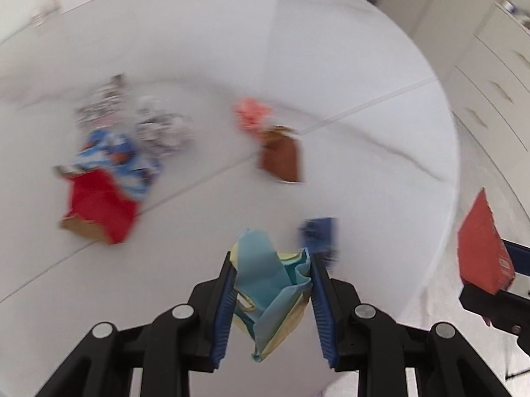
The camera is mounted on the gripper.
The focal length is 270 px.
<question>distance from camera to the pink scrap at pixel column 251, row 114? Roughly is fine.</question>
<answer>About 30 cm</answer>
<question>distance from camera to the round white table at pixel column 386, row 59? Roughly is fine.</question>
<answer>About 44 cm</answer>
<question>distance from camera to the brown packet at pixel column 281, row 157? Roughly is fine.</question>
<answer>About 29 cm</answer>
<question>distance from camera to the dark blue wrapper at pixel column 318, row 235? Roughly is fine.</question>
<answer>About 24 cm</answer>
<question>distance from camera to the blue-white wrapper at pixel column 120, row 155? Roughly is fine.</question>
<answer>About 23 cm</answer>
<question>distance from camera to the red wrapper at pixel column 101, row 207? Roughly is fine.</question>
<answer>About 23 cm</answer>
